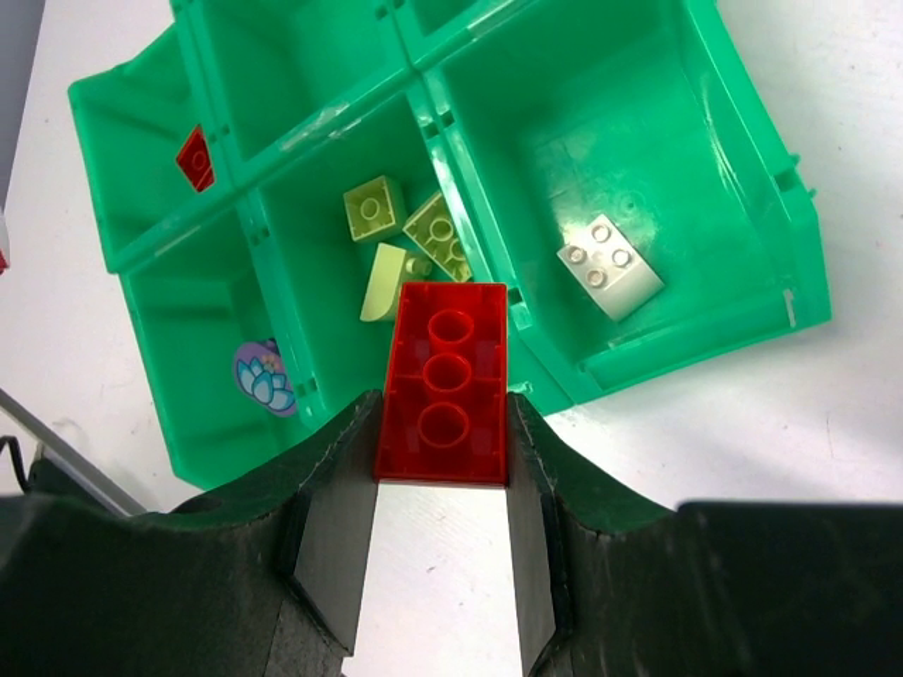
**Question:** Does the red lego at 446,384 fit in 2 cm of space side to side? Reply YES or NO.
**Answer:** NO

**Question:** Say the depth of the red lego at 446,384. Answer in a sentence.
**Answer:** The depth is 14.9 cm.

